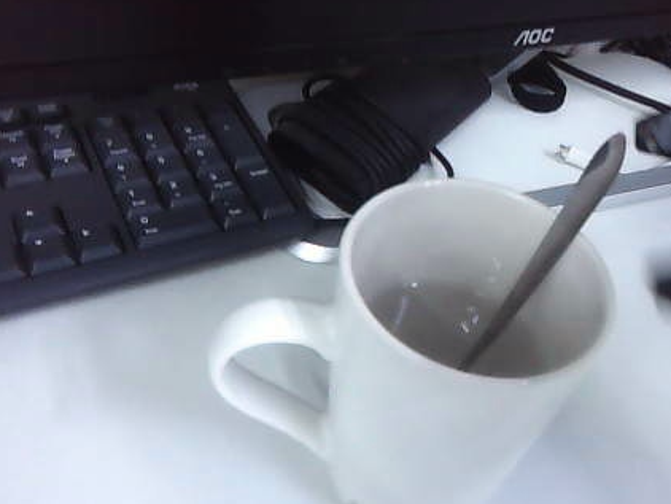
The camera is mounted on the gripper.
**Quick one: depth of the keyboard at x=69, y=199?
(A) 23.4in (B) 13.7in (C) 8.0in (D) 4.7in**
(B) 13.7in

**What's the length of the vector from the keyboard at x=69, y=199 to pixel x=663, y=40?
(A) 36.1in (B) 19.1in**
(B) 19.1in

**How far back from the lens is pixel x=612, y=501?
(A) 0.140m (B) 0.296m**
(B) 0.296m

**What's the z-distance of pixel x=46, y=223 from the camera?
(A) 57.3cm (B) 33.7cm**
(B) 33.7cm

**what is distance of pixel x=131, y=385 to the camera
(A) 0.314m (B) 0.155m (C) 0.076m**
(A) 0.314m

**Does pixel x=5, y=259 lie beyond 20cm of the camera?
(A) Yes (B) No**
(A) Yes

